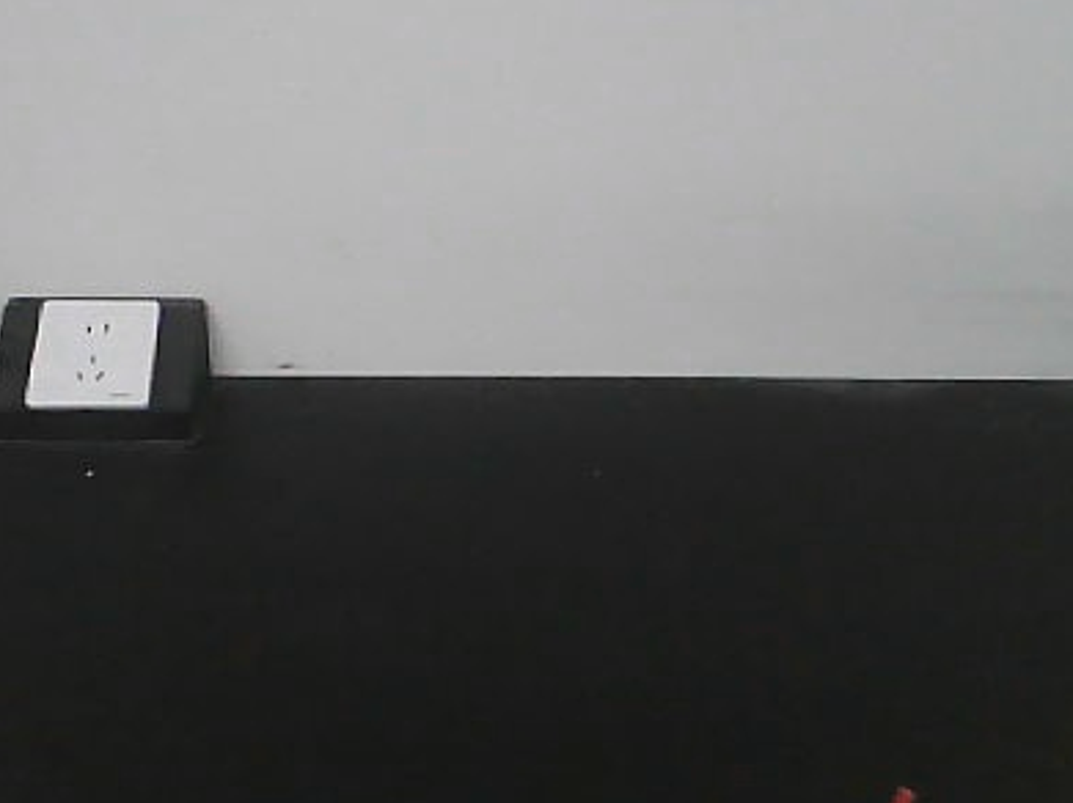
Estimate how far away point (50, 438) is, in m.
0.962
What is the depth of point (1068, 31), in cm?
94.3
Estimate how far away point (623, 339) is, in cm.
103.3
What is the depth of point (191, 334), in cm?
99.0
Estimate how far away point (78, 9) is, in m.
0.927
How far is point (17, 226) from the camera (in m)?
0.991
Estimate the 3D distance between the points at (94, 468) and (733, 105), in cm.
51.5
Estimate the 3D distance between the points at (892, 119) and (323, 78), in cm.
40.6
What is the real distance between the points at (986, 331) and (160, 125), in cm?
64.3
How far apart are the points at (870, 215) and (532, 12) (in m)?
0.297
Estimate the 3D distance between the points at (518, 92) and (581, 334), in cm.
19.8
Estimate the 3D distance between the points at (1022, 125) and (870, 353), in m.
0.201
